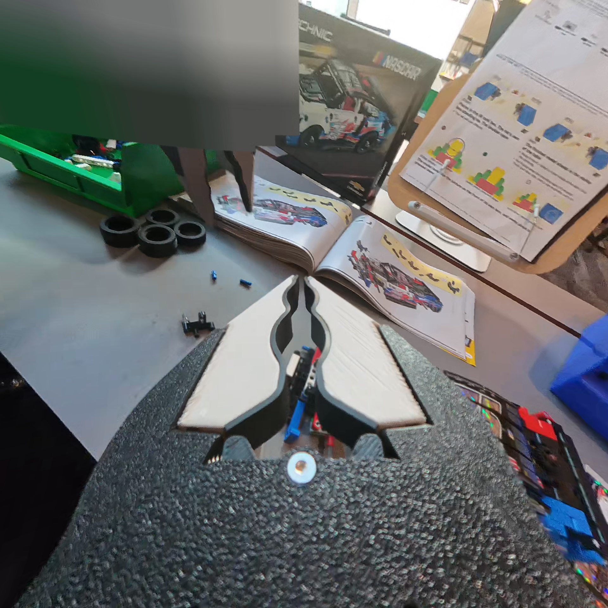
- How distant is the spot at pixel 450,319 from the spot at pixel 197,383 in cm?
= 42.5
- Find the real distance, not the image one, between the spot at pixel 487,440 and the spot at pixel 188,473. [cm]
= 6.7
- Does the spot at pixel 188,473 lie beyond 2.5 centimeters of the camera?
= yes
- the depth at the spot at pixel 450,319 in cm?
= 40.7
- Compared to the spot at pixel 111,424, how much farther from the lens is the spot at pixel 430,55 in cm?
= 21.7
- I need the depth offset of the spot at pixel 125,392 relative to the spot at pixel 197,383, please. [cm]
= 14.9
